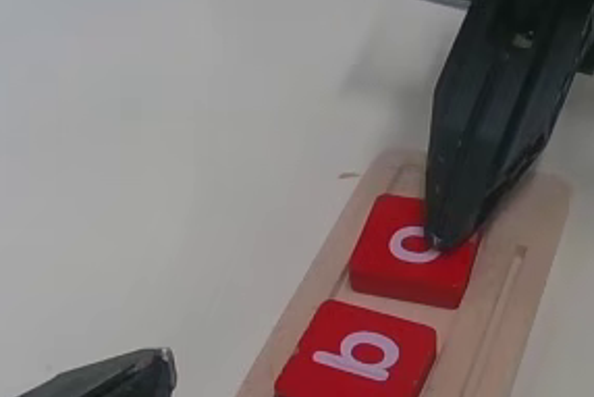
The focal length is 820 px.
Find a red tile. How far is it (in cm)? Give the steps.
Location: (360, 364)
Endpoints: (300, 344), (422, 385)
Span in pixels = sqrt((422 - 300)^2 + (385 - 344)^2) = 129 px
Real span ≈ 3.1 cm
Distance from the camera = focal length * real span / span in pixels = 820 * 3.1 / 129 = 19.7 cm
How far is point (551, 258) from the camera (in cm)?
21.8
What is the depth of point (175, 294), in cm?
22.2
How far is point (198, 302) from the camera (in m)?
0.219
